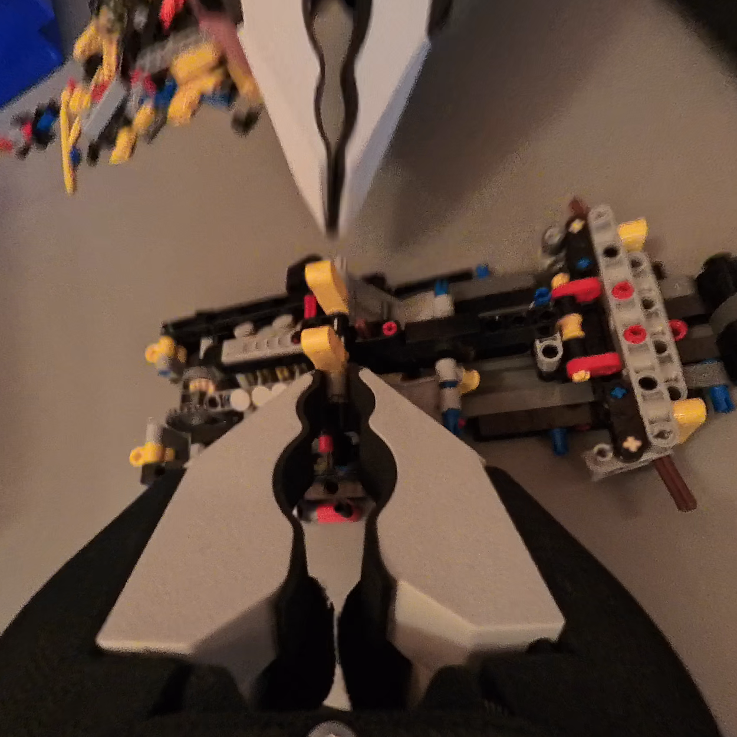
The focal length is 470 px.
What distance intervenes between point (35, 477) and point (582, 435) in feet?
0.829

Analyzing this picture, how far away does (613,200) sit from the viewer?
0.665 ft

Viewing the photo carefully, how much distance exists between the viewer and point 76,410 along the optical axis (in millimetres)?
237

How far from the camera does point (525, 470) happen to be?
16.9 cm

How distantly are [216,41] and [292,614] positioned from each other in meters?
0.306

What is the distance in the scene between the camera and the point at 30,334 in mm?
269

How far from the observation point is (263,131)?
0.278 metres

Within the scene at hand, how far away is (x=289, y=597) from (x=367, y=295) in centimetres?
12.3

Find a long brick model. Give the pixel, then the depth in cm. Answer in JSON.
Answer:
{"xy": [480, 340], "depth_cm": 16.1}

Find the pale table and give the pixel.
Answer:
(694, 652)

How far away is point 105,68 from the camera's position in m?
0.329

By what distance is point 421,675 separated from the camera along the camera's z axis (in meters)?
0.142

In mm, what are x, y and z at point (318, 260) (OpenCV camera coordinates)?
(-20, -40, 187)

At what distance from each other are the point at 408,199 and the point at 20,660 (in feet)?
0.719

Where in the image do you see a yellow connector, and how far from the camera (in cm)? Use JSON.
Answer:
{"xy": [323, 346], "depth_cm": 13.4}

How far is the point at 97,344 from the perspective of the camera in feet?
0.823

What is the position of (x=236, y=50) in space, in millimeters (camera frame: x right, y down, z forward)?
(-62, -143, 234)

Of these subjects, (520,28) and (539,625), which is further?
(520,28)
